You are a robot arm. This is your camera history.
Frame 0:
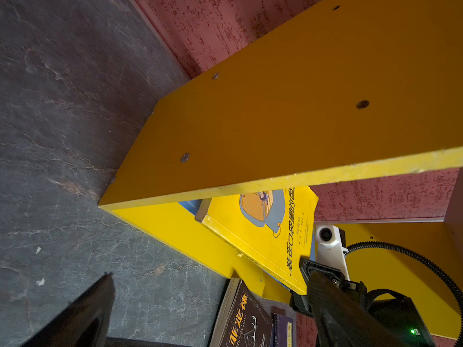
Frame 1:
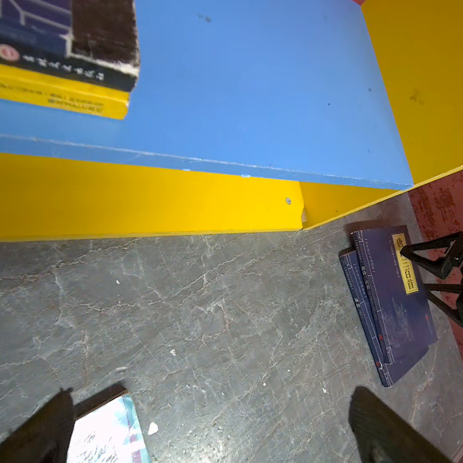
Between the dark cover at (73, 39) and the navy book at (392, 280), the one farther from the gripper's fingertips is the navy book.
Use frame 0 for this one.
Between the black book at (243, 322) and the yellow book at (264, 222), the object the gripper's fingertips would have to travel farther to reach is the black book.
